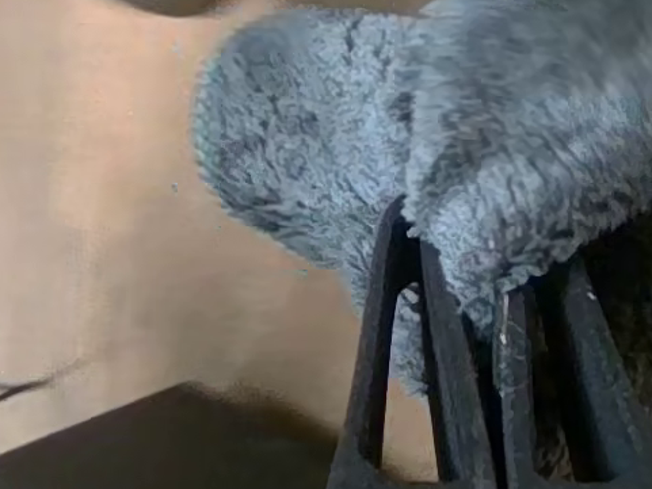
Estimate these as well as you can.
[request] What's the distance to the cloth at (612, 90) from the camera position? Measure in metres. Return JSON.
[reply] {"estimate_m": 0.113}
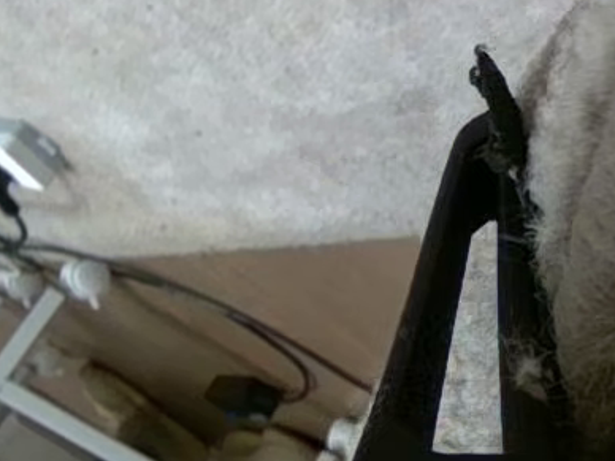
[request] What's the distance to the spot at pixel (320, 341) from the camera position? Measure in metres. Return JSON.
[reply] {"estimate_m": 1.048}
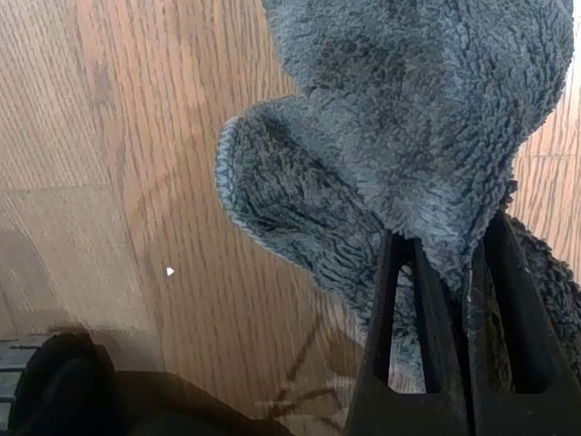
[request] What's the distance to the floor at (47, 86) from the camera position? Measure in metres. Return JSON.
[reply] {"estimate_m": 0.497}
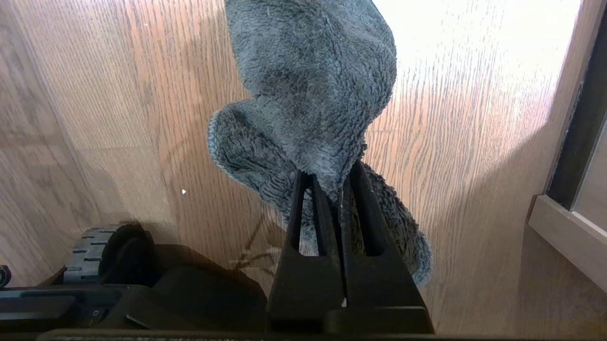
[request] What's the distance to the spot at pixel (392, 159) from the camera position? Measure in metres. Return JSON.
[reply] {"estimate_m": 0.485}
